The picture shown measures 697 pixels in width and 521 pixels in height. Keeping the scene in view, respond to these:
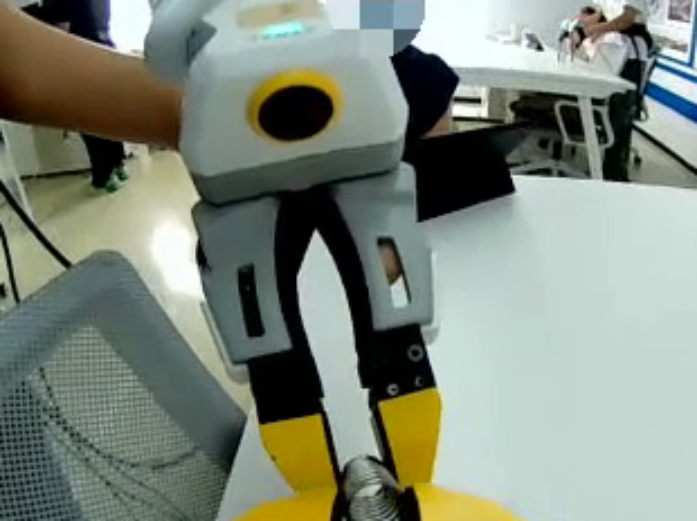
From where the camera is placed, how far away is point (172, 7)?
130 mm

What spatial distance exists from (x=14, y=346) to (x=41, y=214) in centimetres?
322.5

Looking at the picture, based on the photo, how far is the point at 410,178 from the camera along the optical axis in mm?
177

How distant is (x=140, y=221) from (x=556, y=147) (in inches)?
93.56

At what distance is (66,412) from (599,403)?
0.381 metres

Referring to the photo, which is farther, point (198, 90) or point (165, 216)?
point (165, 216)

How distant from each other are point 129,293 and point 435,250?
36.2 centimetres

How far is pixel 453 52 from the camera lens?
2441mm

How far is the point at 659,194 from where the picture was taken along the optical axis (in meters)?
0.685

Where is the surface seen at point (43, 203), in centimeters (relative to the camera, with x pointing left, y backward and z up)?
(224.6, -295.9, 42.4)

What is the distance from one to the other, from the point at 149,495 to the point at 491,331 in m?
0.317

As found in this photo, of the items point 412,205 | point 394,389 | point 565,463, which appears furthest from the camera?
point 565,463

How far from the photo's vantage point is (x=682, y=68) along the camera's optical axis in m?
2.863

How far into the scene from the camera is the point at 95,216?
266.0 centimetres

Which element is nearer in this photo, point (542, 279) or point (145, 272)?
point (542, 279)

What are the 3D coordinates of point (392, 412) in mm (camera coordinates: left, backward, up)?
(-14, -146, -49)

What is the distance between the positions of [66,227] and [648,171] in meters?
3.975

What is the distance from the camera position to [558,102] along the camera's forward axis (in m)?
2.114

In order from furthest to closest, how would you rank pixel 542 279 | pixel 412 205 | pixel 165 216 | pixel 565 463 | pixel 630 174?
pixel 630 174 → pixel 165 216 → pixel 542 279 → pixel 565 463 → pixel 412 205

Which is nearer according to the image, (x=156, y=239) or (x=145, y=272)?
(x=145, y=272)

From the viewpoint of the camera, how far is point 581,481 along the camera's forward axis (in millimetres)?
271

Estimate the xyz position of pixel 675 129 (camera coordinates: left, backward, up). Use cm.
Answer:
(-263.0, -307.8, 108.6)

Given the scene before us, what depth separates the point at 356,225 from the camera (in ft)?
0.553
